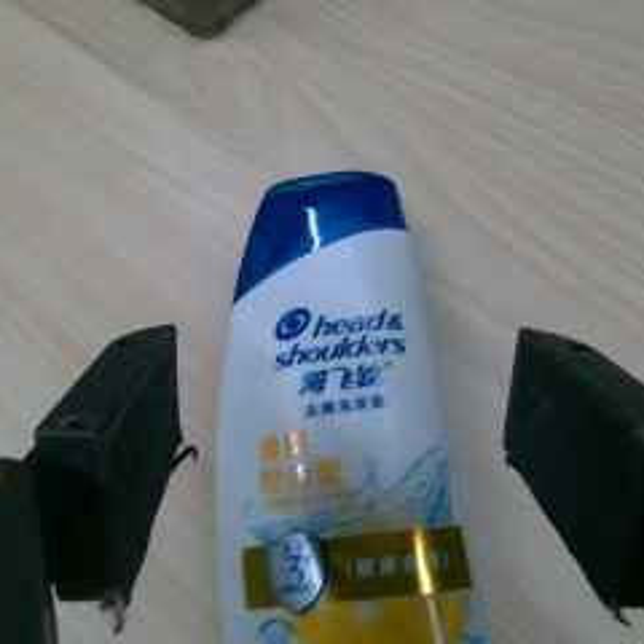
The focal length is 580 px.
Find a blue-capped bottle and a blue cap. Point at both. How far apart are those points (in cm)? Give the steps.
Blue-capped bottle: pixel (339, 524), depth ~ 12.5 cm
Blue cap: pixel (320, 207), depth ~ 15.7 cm
Difference across the image ~ 7.4 cm
Depth difference = 15.7 - 12.5 = 3.2 cm
Straight-line distance = sqrt(difference across the image**2 + depth difference**2) = sqrt(7.4**2 + 3.2**2) = 8.1 cm
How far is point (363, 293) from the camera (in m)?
0.144
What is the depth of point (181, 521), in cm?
16.1
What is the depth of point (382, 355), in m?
0.138
